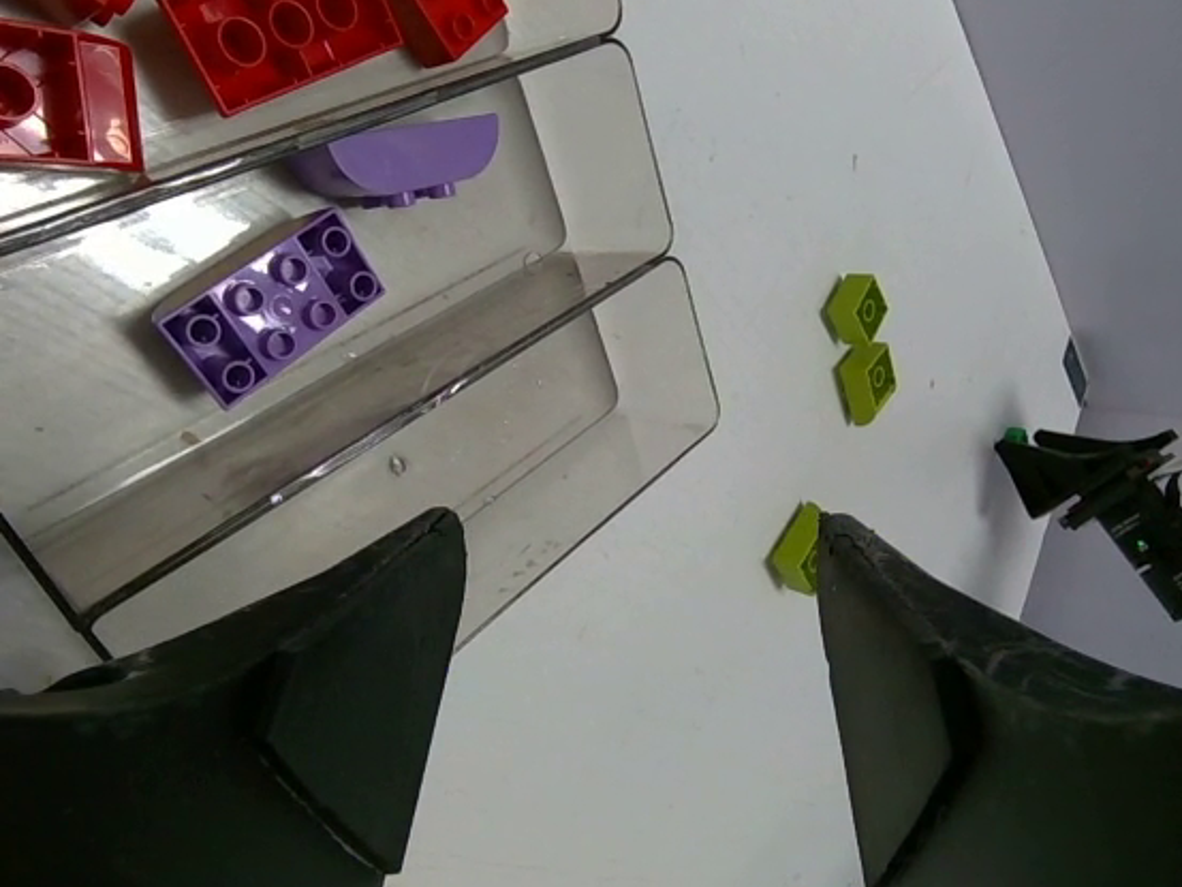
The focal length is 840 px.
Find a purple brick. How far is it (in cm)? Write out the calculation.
Position in the image: (263, 310)
Edge pixels: (186, 362), (354, 244)
Size in pixels = √((354 - 186)² + (362 - 244)²) = 205 px
Real size ≈ 6.0 cm
Distance from the camera = focal length × real size / size in pixels = 840 × 6.0 / 205 = 24.6 cm
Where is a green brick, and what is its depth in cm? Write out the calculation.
Position in the image: (866, 375)
Edge pixels: (859, 346), (875, 412)
Size in pixels = √((875 - 859)² + (412 - 346)²) = 68 px
Real size ≈ 4.4 cm
Distance from the camera = focal length × real size / size in pixels = 840 × 4.4 / 68 = 54.4 cm
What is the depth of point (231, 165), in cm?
19.9
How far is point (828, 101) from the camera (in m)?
0.49
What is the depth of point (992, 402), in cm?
75.2
